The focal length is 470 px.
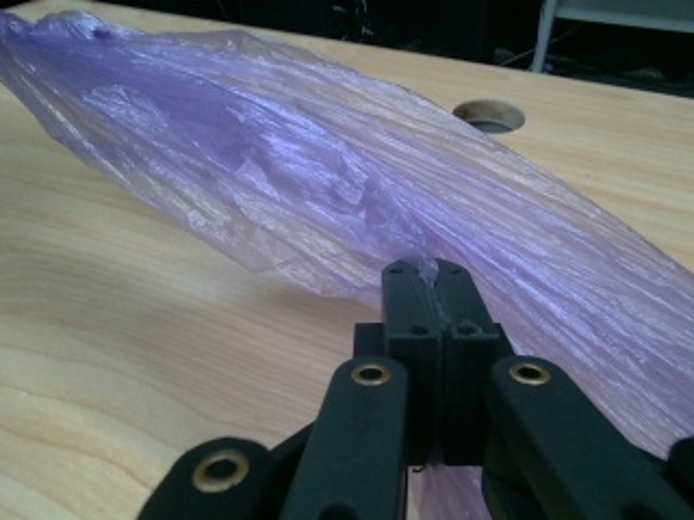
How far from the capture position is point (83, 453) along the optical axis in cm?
16.6

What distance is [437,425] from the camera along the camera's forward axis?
0.255 feet

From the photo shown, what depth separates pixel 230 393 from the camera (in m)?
0.178

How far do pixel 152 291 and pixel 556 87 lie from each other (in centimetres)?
31.4

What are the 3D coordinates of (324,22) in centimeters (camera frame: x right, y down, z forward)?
(-7.1, -76.8, 152.7)

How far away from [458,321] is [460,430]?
1.8 centimetres

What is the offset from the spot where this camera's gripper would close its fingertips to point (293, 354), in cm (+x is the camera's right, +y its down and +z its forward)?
(-3.8, 3.1, 7.8)

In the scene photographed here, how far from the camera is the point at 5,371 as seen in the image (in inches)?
7.64

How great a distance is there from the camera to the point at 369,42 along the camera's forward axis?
6.042 ft

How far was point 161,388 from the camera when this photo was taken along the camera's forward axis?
0.599 feet

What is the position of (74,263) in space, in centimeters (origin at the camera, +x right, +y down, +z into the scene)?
(-13.1, 0.2, 23.8)

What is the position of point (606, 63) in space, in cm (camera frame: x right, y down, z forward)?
(101.9, -77.3, 177.5)

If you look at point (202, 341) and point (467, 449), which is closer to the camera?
point (467, 449)

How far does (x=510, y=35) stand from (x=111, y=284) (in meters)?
1.907

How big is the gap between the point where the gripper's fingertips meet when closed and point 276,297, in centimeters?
11.2

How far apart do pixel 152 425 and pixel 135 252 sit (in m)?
0.100

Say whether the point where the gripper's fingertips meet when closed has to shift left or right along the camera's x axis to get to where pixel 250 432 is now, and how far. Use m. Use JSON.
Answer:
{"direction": "left", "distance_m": 0.050}

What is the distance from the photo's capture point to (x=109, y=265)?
0.772ft

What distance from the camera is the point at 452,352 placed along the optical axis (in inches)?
2.98

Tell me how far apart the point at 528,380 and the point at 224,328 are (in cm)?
15.7

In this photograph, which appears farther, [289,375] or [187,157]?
[289,375]

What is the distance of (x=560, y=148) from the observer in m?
0.287

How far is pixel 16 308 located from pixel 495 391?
0.227 m

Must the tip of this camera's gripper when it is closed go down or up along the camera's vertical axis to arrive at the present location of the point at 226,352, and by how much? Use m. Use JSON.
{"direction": "down", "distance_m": 0.030}

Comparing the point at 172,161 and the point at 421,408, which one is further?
the point at 172,161

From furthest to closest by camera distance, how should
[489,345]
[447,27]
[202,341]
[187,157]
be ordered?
[447,27] > [202,341] > [187,157] > [489,345]

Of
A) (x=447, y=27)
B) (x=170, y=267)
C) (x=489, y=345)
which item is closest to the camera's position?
(x=489, y=345)
